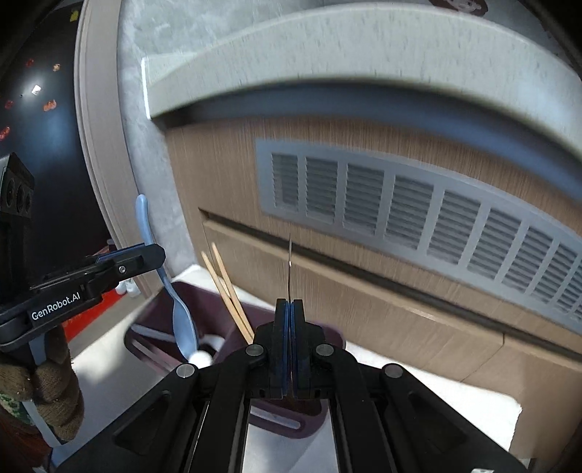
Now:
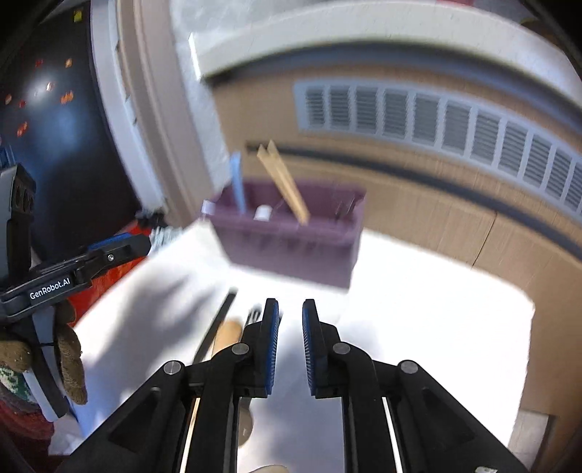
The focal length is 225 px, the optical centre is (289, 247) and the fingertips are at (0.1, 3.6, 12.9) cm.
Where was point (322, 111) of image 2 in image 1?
[289, 187]
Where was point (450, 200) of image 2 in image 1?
[446, 319]
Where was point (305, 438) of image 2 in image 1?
out of view
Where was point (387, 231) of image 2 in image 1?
[370, 347]
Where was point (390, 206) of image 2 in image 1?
[376, 322]
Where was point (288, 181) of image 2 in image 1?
[235, 305]
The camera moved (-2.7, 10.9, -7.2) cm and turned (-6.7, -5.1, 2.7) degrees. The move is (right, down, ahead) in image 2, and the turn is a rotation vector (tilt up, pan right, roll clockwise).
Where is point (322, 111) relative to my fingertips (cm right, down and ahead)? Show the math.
Match in image 1: (289, 187)
Lens distortion: too large to triangulate
Estimated depth ≈ 26.7 cm
Right of the camera ≈ 4.5 cm
Down from the camera ≈ -18.6 cm
From the fingertips = (right, down, depth) − fingertips = (4.5, -18.6, 26.7) − (0.1, 3.6, 12.9) = (4.4, -22.2, 13.8) cm
Between the fingers? no
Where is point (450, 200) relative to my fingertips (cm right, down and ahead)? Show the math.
Match in image 1: (446, 319)
Lens distortion: too large to triangulate
Estimated depth ≈ 23.0 cm
Right of the camera ≈ 20.7 cm
Down from the camera ≈ -6.0 cm
From the fingertips = (right, down, depth) − fingertips = (20.7, -6.0, 23.0) − (0.1, 3.6, 12.9) = (20.6, -9.6, 10.1) cm
Between the fingers? no
